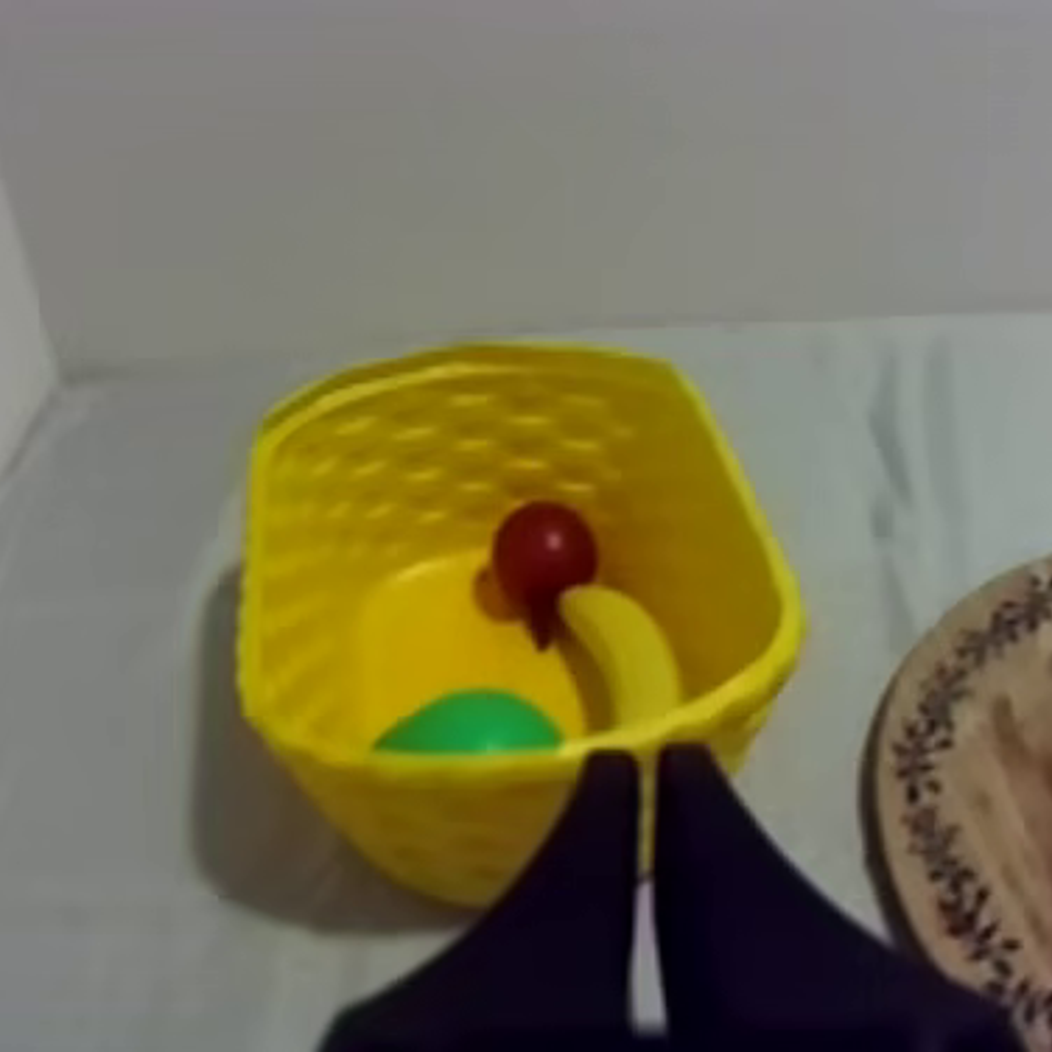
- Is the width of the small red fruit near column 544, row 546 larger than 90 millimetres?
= no
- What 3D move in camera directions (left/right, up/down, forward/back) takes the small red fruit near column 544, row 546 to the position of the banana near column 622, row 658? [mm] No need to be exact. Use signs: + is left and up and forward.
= (-36, -48, -42)
